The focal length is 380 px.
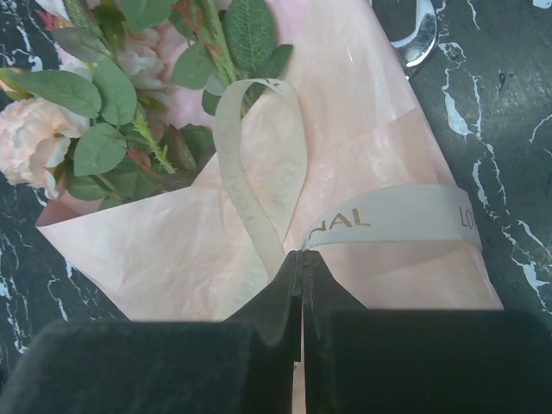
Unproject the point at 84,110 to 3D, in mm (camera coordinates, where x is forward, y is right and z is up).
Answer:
(268, -130, 66)

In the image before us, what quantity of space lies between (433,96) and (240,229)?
0.470ft

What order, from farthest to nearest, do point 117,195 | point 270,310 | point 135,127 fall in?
point 117,195
point 135,127
point 270,310

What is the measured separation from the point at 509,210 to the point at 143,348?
0.221 metres

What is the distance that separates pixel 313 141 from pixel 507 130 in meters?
0.110

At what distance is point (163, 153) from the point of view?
10.55 inches

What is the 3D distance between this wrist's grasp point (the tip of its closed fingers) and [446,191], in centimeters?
8.3

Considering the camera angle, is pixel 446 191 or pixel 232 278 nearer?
pixel 446 191

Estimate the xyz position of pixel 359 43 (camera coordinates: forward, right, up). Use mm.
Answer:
(205, 47, 91)

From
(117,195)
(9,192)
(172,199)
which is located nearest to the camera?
(172,199)

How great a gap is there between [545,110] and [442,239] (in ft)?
0.317

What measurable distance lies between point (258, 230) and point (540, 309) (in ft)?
0.562

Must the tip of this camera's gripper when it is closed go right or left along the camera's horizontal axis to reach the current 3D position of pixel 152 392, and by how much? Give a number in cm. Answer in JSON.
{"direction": "left", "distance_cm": 2.2}

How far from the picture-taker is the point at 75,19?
236 millimetres

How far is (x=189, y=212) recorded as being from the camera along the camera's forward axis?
0.795 ft

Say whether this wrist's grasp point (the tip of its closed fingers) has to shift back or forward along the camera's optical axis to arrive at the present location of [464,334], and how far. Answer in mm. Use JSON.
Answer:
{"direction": "back", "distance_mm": 117}

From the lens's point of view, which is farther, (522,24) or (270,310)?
(522,24)

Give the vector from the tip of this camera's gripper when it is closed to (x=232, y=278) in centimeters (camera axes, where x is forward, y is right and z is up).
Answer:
(9.7, -3.9, -2.6)

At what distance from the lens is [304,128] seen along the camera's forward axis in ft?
0.756

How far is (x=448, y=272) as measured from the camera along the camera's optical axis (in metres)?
0.179

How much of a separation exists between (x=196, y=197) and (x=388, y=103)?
0.130 meters

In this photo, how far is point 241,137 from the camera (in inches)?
9.65

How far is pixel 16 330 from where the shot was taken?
0.444 m

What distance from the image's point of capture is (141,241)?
0.803 ft

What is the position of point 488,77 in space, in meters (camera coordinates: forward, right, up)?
(0.197, 0.118, 0.072)

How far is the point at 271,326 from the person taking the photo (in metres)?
0.076

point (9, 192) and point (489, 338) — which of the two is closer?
point (489, 338)
